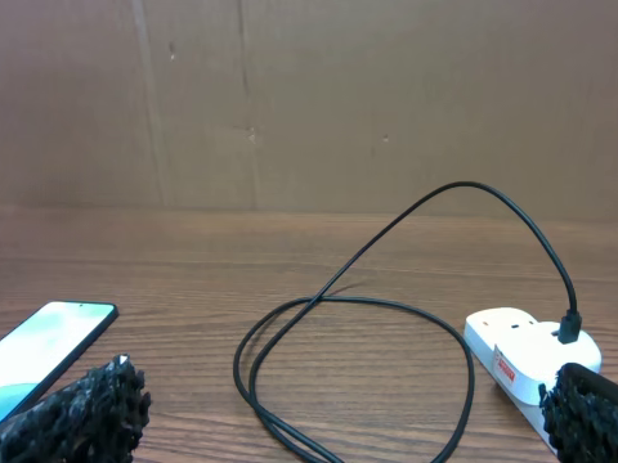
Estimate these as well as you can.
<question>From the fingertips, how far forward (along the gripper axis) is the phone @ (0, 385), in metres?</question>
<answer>0.17m</answer>
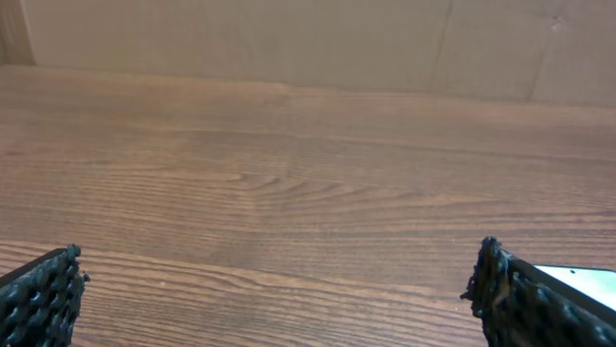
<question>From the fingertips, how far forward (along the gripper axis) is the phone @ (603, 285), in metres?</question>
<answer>0.13m</answer>
